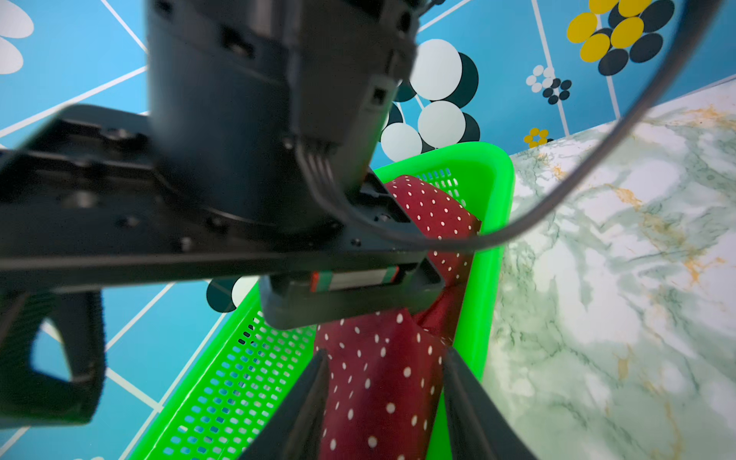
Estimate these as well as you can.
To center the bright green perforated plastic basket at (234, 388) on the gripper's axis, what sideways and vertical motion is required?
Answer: 15.0cm left and 18.0cm down
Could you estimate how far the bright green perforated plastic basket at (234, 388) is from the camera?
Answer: 26.6cm
